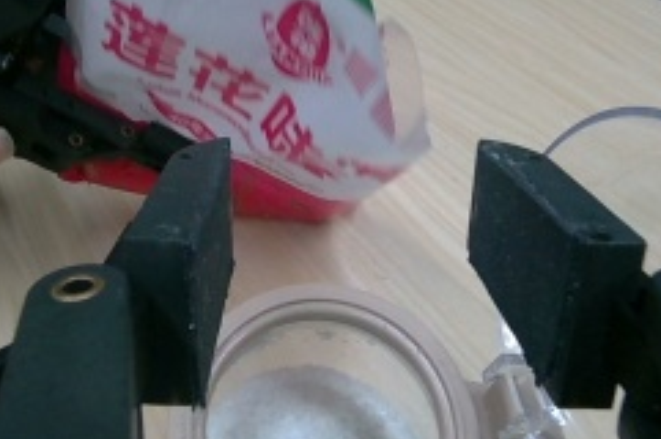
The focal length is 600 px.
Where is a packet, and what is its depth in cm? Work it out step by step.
Pixel: (226, 45)
Endpoints: (69, 20), (374, 20)
Size in pixels = 374 − 69 = 305 px
Physical size ≈ 10.0 cm
Distance = focal length × physical size / size in pixels = 600 × 10.0 / 305 = 19.7 cm
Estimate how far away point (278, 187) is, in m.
0.27
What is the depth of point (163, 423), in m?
0.23
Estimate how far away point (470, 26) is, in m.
0.46
